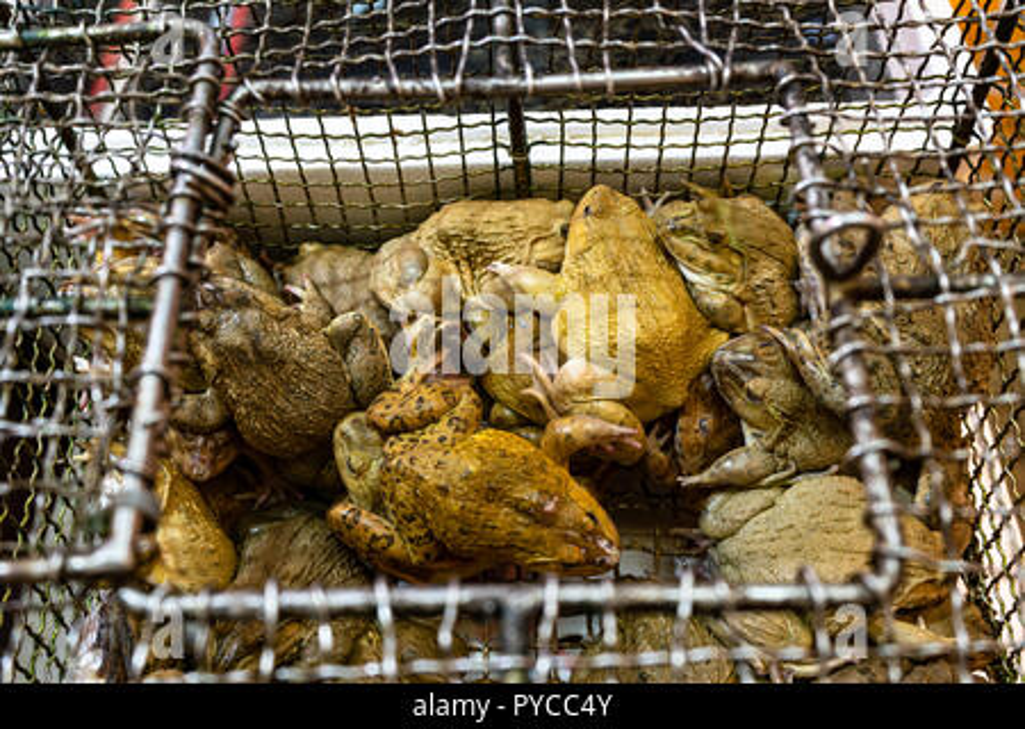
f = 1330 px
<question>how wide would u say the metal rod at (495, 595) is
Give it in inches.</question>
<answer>0.3 in</answer>
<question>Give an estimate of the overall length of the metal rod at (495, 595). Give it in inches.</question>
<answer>I'd put the metal rod at (495, 595) at 12.0 in.</answer>
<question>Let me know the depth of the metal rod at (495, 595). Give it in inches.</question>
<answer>About 21.5 in from the camera.</answer>
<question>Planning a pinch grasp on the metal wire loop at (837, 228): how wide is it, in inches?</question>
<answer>1.4 in</answer>
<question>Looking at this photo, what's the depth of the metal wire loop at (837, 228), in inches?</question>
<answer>Looks like 23.1 in.</answer>
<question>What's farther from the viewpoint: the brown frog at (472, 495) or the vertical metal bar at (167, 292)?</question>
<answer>Farther: the brown frog</answer>
